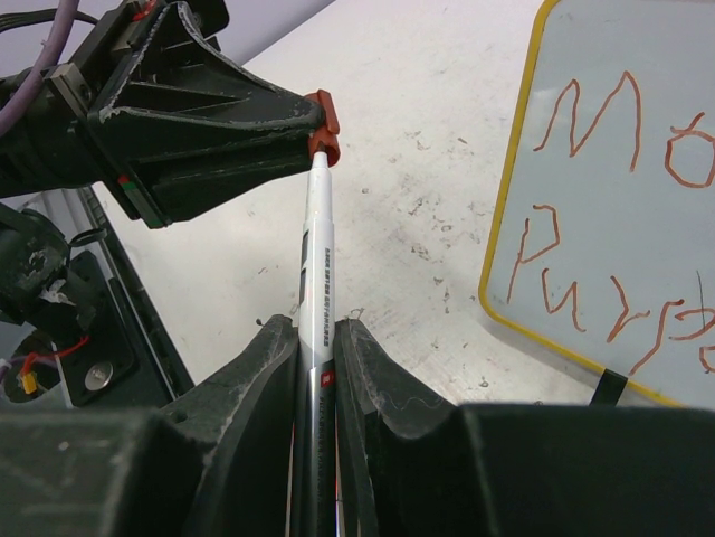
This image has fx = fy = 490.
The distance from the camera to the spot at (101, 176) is 194 millimetres.
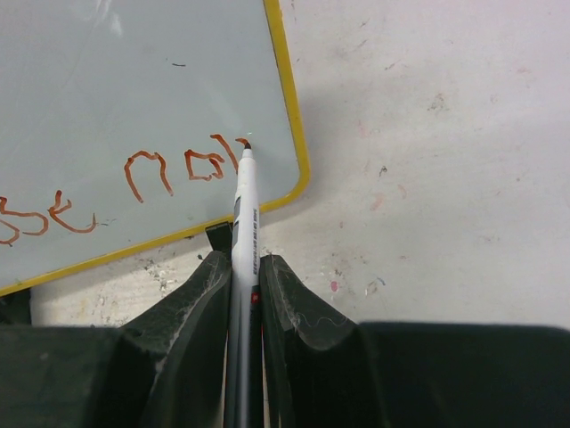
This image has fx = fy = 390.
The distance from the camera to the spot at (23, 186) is 178 millimetres.
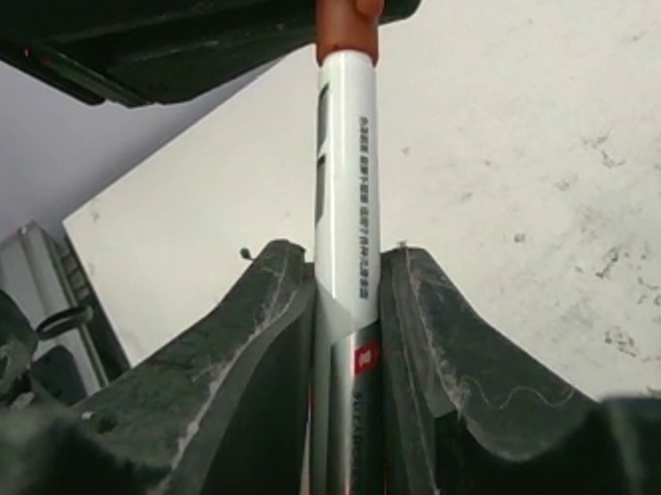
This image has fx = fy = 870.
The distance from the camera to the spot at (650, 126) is 533 millimetres.
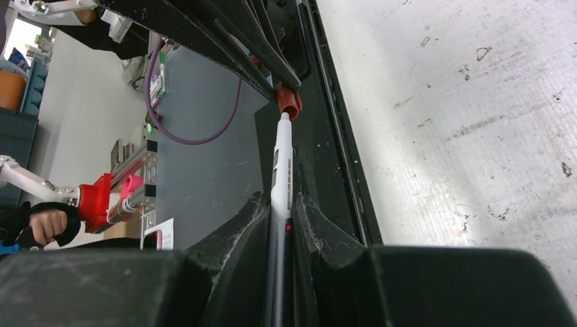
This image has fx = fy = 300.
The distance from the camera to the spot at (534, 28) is 245 millimetres.
